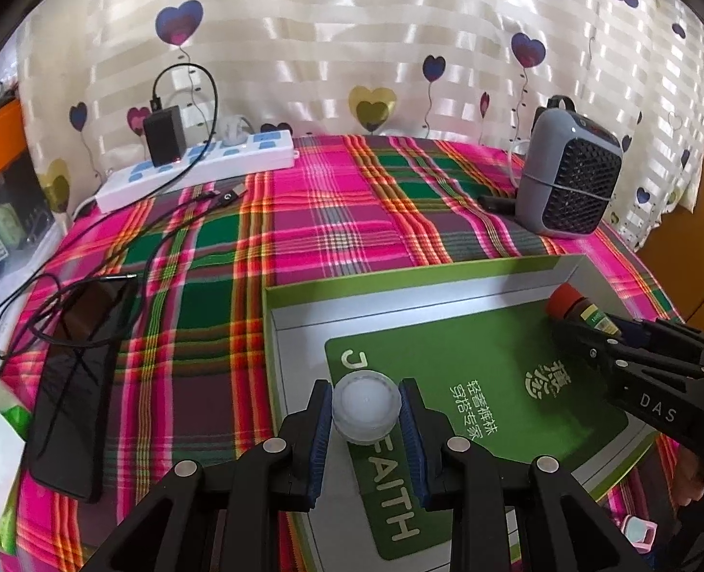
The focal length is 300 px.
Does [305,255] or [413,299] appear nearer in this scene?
[413,299]

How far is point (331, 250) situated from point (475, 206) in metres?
0.17

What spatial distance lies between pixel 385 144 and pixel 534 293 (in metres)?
0.29

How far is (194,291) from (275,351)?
3.17 inches

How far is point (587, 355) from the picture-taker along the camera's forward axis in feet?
0.41

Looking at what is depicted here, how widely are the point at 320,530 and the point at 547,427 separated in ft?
0.43

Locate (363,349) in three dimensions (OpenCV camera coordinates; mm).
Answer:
(6, 34, 157)

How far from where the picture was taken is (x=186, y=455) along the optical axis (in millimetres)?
111

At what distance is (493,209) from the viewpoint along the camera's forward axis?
277mm

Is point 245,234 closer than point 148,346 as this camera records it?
No

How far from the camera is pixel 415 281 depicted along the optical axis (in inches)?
6.32

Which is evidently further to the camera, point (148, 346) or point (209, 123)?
point (209, 123)

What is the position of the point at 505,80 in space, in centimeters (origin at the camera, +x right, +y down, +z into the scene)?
(24.5, -34.7, 35.5)

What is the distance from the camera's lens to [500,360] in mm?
155

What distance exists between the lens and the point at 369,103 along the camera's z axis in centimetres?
37.0

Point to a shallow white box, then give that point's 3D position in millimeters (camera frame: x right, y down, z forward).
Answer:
(575,272), at (185, -15, 196)

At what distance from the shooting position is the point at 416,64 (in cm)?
32.7

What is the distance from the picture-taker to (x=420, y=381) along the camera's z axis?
14.6 cm
